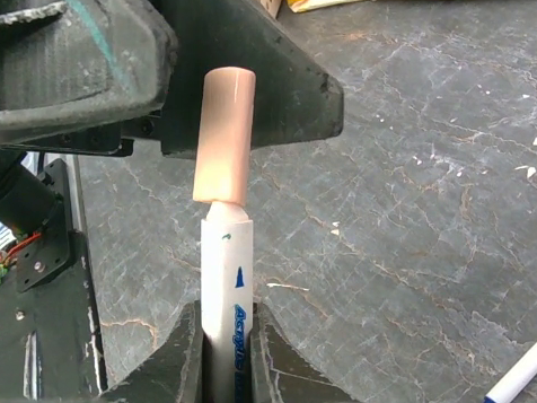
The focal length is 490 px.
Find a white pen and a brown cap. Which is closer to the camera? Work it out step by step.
White pen: pixel (531, 362), depth: about 24.1 cm
Brown cap: pixel (229, 81), depth: about 11.0 cm
Comparison: 11.0 < 24.1
Answer: brown cap
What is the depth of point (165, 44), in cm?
8.8
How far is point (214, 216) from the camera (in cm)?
11.2
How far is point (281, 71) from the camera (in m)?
0.129
